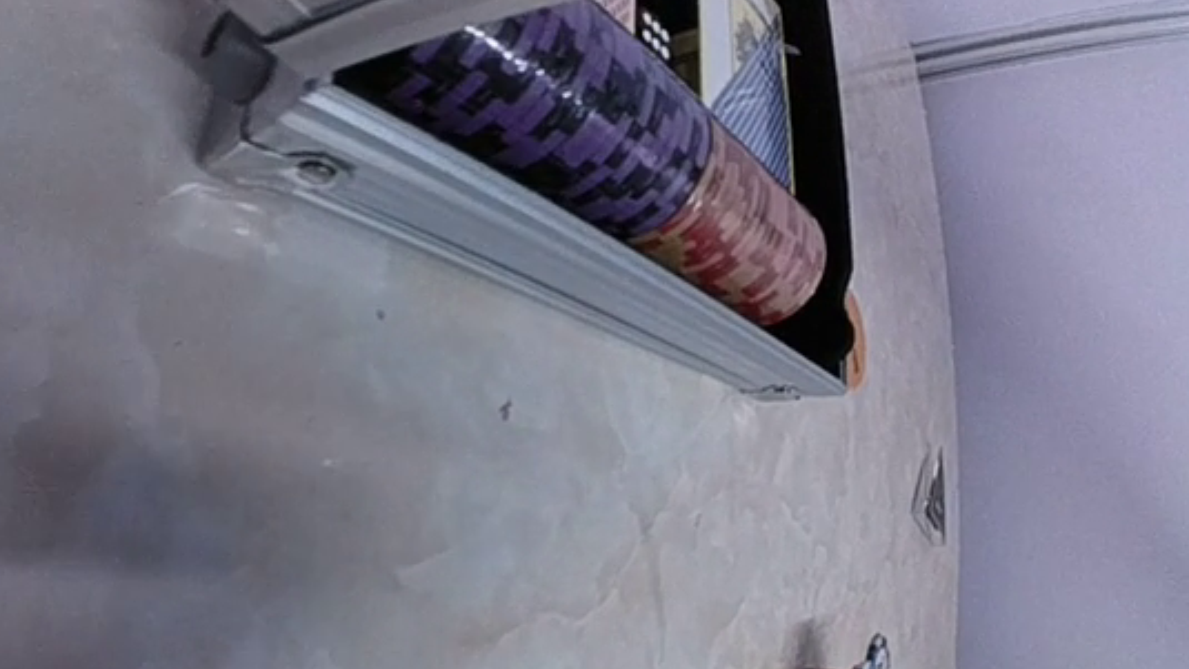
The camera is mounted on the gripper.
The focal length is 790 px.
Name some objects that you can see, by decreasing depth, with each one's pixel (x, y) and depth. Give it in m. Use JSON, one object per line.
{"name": "red poker chip stack", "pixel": [741, 236], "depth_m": 0.172}
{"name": "purple poker chip stack", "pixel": [570, 105], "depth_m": 0.124}

